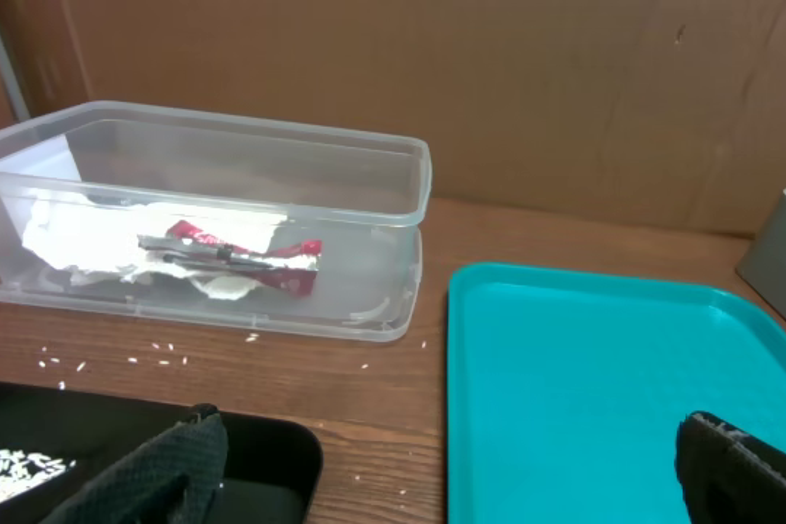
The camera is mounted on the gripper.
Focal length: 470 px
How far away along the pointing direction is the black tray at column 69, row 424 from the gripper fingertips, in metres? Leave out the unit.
0.122
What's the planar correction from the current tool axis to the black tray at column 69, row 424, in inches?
left by 8.4 / down by 4.7
